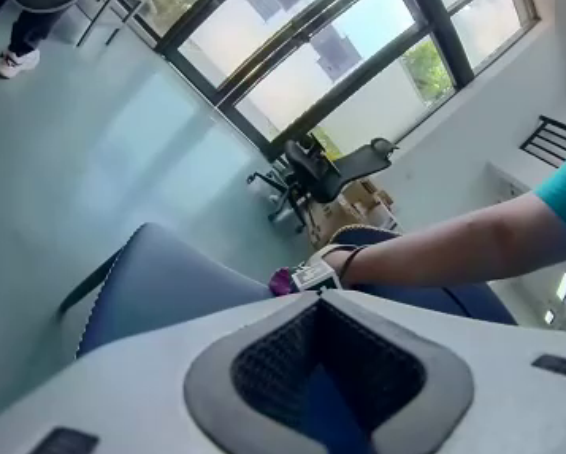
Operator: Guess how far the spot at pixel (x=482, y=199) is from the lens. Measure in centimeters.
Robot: ~310.0 cm
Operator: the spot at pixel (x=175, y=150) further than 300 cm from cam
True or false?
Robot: false
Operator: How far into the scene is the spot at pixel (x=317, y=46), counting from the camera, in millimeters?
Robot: ~2002 mm
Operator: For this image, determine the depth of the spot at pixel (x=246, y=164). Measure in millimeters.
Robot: ~2193 mm
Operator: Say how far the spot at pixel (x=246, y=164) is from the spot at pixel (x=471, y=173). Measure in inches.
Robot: ~123.2 in
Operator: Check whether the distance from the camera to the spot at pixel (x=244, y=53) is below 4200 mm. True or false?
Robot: true
